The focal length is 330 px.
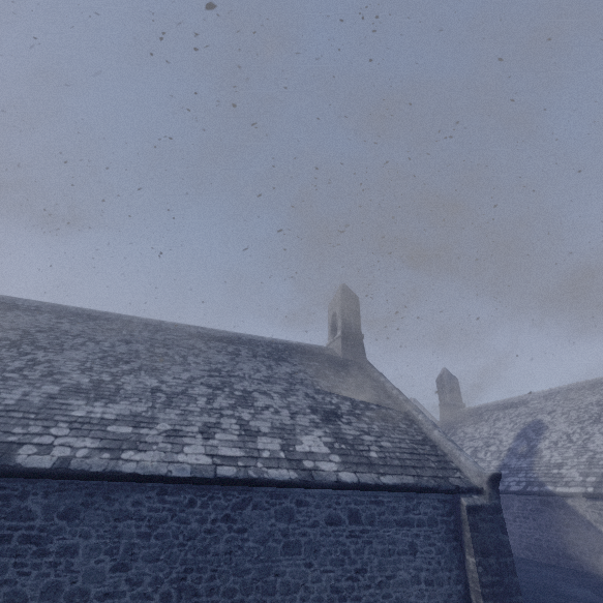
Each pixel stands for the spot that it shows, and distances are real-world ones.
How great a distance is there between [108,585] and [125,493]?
1476 mm

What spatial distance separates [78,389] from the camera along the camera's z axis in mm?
8786

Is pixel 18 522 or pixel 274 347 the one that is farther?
pixel 274 347

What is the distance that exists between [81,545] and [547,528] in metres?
19.3

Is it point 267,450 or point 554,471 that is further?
point 554,471

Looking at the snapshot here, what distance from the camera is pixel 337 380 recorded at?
45.0 ft

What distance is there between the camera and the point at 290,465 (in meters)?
8.17

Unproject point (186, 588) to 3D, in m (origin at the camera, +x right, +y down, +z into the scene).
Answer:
(-2.25, 5.62, 6.36)

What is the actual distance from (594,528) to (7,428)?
68.8ft

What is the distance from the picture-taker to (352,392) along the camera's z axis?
13.0 meters

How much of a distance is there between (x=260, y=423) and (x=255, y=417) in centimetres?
29

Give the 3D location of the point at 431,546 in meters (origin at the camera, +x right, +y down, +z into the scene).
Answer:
(3.26, 6.19, 8.33)

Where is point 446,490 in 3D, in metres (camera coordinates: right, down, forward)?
(3.89, 5.14, 8.97)

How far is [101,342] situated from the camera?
38.4 ft

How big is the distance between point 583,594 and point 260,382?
493 inches

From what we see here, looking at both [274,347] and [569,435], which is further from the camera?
[569,435]

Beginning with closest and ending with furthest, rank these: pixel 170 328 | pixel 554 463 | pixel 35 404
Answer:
1. pixel 35 404
2. pixel 170 328
3. pixel 554 463

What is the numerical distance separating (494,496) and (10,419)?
1225cm

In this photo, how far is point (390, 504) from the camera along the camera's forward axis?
8457mm

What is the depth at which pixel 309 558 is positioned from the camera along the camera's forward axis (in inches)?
288

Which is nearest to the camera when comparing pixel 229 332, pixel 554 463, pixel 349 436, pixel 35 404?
pixel 35 404

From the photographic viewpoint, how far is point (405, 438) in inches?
427

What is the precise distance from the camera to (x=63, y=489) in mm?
6369
